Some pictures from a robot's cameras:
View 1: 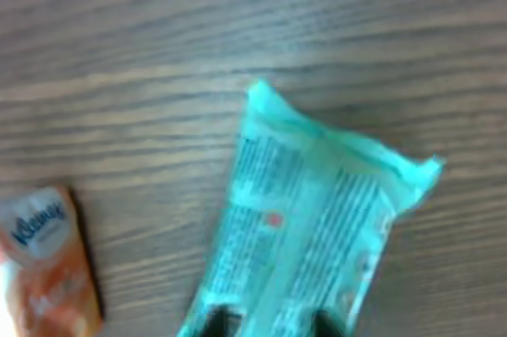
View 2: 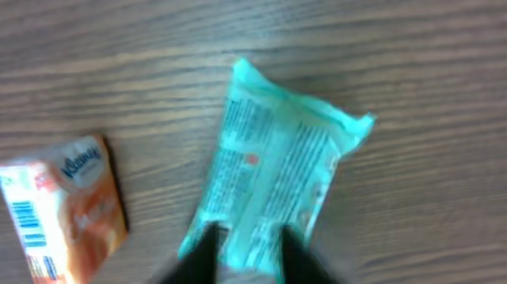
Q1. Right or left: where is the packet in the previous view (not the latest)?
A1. left

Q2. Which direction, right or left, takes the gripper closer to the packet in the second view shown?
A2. left

